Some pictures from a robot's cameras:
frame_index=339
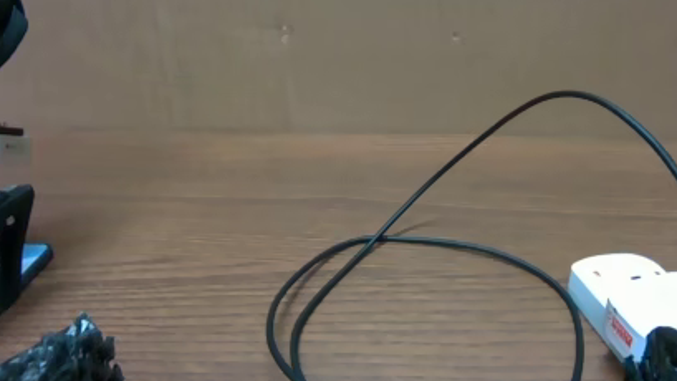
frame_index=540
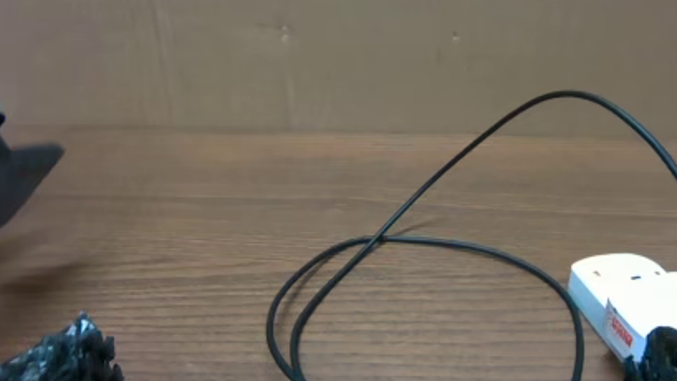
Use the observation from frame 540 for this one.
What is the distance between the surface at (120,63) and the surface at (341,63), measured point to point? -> 271 millimeters.
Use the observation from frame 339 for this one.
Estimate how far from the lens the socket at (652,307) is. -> 279 millimeters.
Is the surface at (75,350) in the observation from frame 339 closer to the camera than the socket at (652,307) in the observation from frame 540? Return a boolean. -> True
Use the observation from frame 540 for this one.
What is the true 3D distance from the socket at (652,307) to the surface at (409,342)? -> 142 millimeters.
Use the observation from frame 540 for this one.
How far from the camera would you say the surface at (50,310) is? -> 396 millimeters.
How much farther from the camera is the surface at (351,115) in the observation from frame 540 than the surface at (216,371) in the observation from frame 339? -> 299 millimeters.
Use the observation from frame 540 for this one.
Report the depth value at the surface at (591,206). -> 463 millimeters.
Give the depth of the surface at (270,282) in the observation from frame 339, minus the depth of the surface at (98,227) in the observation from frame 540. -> -86 millimeters.
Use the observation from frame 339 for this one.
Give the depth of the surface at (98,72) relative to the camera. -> 668 millimeters.
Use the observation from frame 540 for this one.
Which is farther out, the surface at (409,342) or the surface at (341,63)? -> The surface at (341,63).
